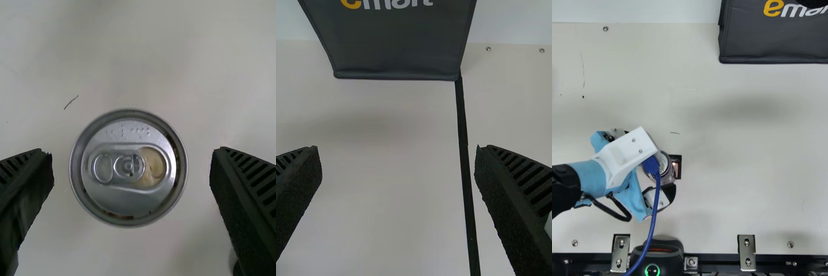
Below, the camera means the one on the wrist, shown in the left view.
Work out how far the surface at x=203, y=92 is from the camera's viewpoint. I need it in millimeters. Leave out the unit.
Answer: 265
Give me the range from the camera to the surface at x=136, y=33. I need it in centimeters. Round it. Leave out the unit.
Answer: 28
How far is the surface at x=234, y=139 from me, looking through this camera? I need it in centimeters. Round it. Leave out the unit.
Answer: 26
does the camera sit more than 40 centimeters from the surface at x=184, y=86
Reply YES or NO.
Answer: NO
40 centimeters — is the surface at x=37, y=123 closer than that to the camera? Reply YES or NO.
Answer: YES
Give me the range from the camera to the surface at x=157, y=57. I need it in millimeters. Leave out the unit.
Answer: 271
